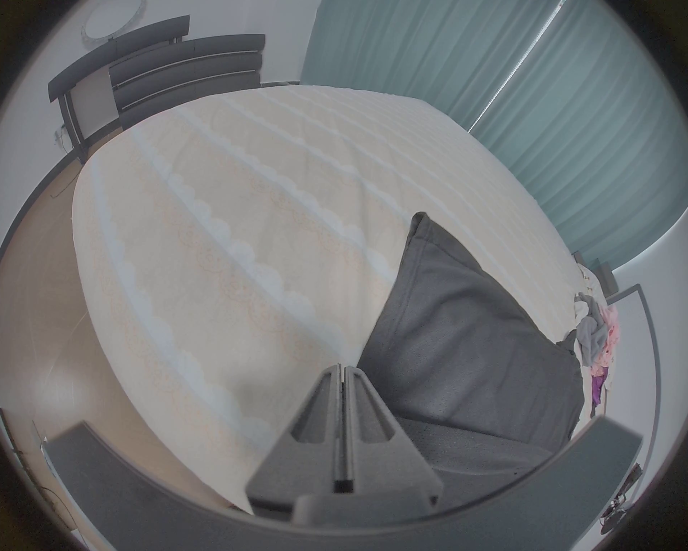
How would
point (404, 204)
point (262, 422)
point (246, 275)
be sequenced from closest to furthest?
point (262, 422), point (246, 275), point (404, 204)

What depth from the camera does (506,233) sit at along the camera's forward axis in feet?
0.97

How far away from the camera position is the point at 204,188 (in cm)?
13.5

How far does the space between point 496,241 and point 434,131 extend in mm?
427

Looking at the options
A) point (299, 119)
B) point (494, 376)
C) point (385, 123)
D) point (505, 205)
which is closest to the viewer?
point (494, 376)

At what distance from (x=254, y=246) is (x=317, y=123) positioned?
248mm

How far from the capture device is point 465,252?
189mm

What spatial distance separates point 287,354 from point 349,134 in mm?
311

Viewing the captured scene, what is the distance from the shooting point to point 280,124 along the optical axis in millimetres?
217

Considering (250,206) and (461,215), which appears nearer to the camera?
(250,206)

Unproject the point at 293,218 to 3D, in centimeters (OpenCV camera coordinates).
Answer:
(-4.2, -4.8, 15.0)

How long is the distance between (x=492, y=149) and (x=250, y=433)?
1.69m

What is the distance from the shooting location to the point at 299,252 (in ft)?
0.46

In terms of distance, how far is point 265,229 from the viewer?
0.452ft

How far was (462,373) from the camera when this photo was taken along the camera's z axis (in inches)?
5.18

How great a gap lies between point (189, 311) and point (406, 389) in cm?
15.3

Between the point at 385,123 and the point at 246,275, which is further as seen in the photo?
the point at 385,123

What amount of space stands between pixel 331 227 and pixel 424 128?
515 mm

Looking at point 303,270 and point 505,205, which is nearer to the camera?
point 303,270

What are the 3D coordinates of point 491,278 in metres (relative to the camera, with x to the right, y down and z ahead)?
(0.182, 0.004, 0.195)

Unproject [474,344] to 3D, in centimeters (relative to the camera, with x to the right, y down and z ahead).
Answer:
(12.2, 6.4, 14.7)

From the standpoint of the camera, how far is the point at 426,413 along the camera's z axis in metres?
0.11

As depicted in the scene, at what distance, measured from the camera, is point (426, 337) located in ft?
0.45
